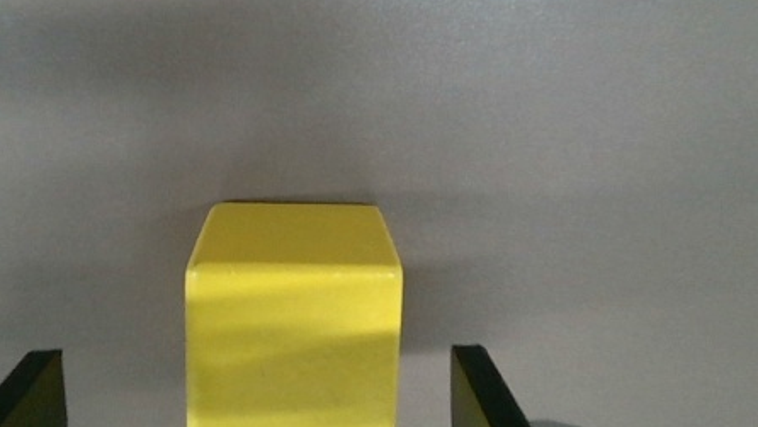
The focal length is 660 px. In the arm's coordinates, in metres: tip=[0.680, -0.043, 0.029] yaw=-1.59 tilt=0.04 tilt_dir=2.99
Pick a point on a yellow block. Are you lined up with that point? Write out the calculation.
Yellow block: pixel (294, 330)
Spot straight below the gripper: (258, 359)
Gap right in the image ~ 0.010 m
Gap up in the image ~ 0.013 m
Image right, in the arm's axes = (cos(yaw), sin(yaw)) = (cos(-1.59), sin(-1.59)) = (-0.019, -1.000)
Image up, in the arm's axes = (-sin(yaw), cos(yaw)) = (1.000, -0.019)
Move = gap right * image right + gap up * image up = 0.010 * (-0.019, -1.000) + 0.013 * (1.000, -0.019) = (0.013, -0.010) m
Goal = tip + move = (0.680, -0.043) + (0.013, -0.010) = (0.693, -0.053) m
Length of the move = sqrt(0.013**2 + (-0.010)**2) = 0.016 m
Lined up (within 0.02 m)? 0.016 < 0.02, so yes
